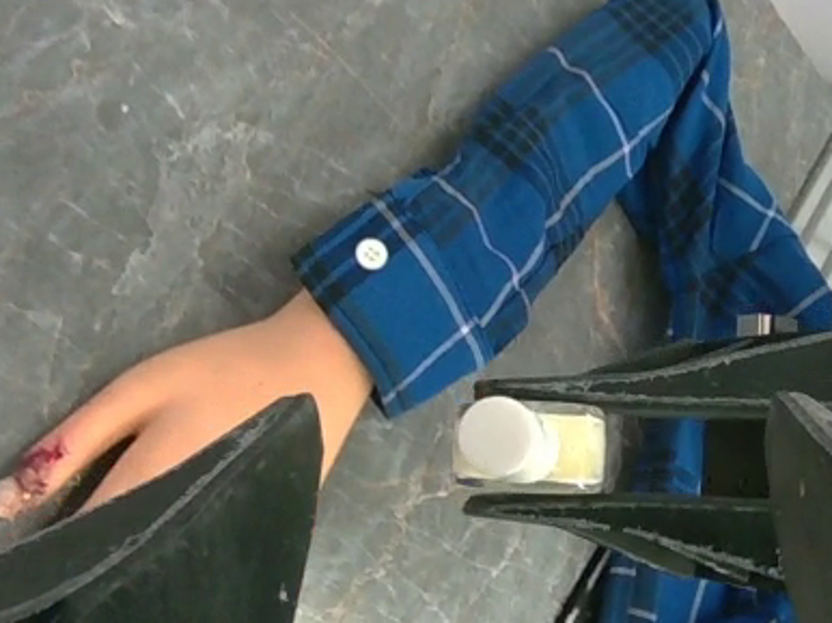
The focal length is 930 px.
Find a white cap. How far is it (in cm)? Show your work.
Position in the image: (505, 440)
Endpoints: (505, 481), (510, 400)
Size in pixels = √((510 − 505)² + (481 − 400)²) = 81 px
Real size ≈ 1.6 cm
Depth = focal length × real size ÷ size in pixels = 930 × 1.6 ÷ 81 = 18.4 cm
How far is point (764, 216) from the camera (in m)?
0.528
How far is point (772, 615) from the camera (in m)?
0.468
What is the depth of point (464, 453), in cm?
18.2
